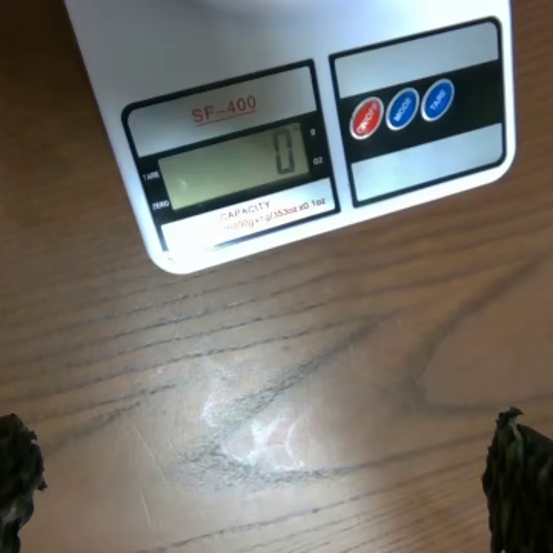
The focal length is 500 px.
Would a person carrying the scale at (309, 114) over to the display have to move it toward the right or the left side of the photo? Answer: Left.
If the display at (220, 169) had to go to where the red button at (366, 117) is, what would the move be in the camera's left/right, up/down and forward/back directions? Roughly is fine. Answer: 5 centimetres right, then 2 centimetres up, then 1 centimetre forward.
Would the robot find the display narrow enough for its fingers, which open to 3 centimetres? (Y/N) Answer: Y.
